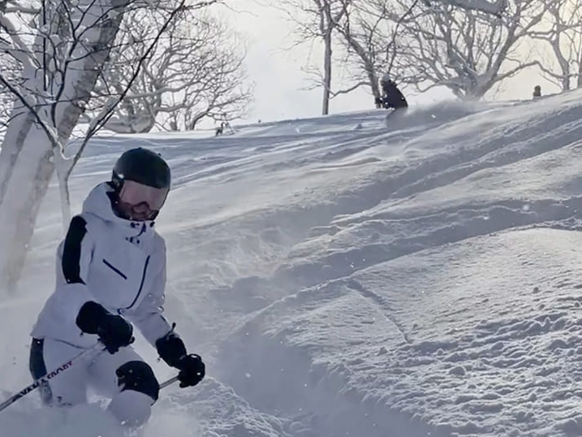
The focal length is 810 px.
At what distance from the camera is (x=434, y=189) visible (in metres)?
7.68

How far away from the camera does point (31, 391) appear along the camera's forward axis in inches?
142

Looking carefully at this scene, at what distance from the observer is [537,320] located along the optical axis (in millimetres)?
4125

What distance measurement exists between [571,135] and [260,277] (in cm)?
403

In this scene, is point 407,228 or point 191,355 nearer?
point 191,355

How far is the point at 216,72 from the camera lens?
30.4 metres

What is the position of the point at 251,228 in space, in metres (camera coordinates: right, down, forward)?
(-0.35, 0.09, 7.17)

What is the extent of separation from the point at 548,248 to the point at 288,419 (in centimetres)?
235

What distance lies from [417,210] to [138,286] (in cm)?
357

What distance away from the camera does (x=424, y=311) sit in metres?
4.73

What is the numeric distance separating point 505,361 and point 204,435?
1.45 meters

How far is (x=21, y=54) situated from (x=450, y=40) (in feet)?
79.9

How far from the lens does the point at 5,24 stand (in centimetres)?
601

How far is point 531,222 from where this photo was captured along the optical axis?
6075 millimetres

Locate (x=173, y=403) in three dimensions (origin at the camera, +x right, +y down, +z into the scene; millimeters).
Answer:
(-600, 941, 4084)

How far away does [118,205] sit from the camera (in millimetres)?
3748

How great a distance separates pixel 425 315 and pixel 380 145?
607cm

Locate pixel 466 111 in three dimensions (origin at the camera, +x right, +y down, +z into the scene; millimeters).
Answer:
(2698, -1641, 12470)

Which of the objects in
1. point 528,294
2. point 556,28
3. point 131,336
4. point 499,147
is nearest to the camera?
point 131,336

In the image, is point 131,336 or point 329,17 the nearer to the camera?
point 131,336

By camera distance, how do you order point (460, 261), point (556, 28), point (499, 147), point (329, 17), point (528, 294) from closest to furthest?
point (528, 294), point (460, 261), point (329, 17), point (499, 147), point (556, 28)

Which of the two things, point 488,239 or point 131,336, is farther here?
point 488,239

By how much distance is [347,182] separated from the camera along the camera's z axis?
827 centimetres
